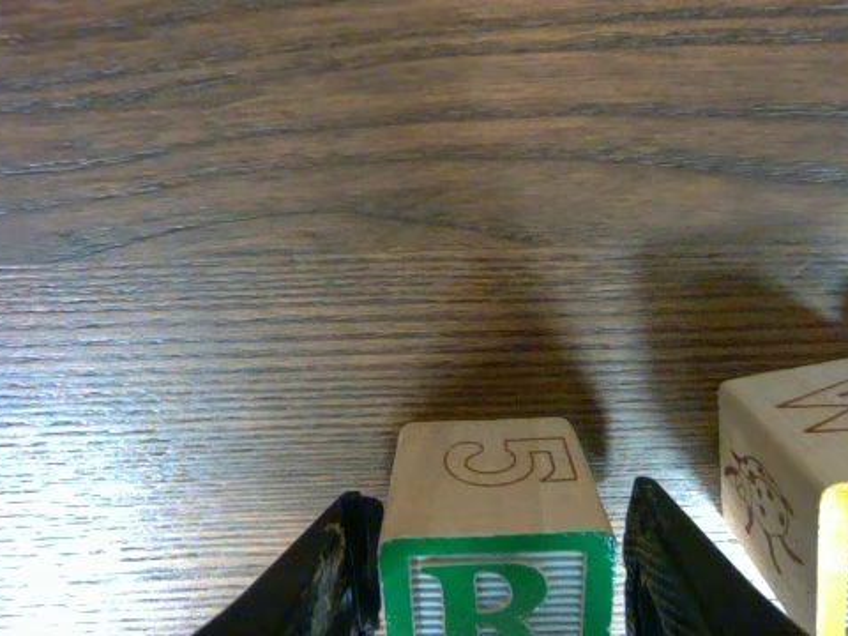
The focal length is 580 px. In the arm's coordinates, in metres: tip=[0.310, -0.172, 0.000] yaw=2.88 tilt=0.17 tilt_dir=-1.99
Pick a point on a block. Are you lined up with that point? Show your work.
Block: at (495, 536)
Spot straight below the gripper: (477, 522)
Gap right in the picture ≈ 0.002 m
Gap up in the picture ≈ 0.013 m, ignoring height (the point only appears below the landing spot because of the viewpoint)
Picture right, in the arm's axes = (cos(yaw), sin(yaw)) = (cos(2.88), sin(2.88)) = (-0.966, 0.259)
Picture up, in the arm's axes = (-sin(yaw), cos(yaw)) = (-0.259, -0.966)
Move = gap right · picture right + gap up · picture up = 0.002 · (-0.966, 0.259) + 0.013 · (-0.259, -0.966) = (-0.005, -0.012) m
New position = tip + move = (0.310, -0.172) + (-0.005, -0.012) = (0.305, -0.184) m
Distance to move = √((-0.005)² + (-0.012)²) = 0.013 m
Lined up (within 0.02 m)? 0.013 < 0.02, so yes
